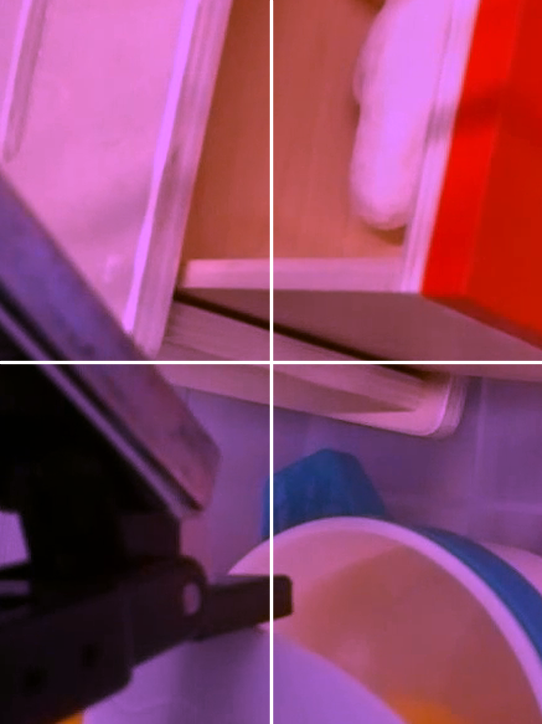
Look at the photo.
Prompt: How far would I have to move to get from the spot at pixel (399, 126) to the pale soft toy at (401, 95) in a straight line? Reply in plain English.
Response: The real-world distance between the spot at pixel (399, 126) and the pale soft toy at (401, 95) is approximately 7 mm.

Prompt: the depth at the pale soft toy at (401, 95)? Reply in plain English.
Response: The depth at the pale soft toy at (401, 95) is 244 mm.

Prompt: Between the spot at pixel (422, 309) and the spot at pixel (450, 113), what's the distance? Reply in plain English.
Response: distance from the spot at pixel (422, 309) to the spot at pixel (450, 113) is roughly 32 mm

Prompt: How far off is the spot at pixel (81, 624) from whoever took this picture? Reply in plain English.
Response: Relative to the camera, the spot at pixel (81, 624) sits at a depth of 91 mm.

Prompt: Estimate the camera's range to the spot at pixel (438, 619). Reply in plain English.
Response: Relative to the camera, the spot at pixel (438, 619) sits at a depth of 228 mm.

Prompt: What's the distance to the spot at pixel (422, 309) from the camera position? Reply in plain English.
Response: In camera coordinates, the spot at pixel (422, 309) has a depth of 164 mm.

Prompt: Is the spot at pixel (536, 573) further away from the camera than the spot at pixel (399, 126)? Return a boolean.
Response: false

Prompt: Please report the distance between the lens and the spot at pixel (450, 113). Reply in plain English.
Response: In camera coordinates, the spot at pixel (450, 113) has a depth of 155 mm.

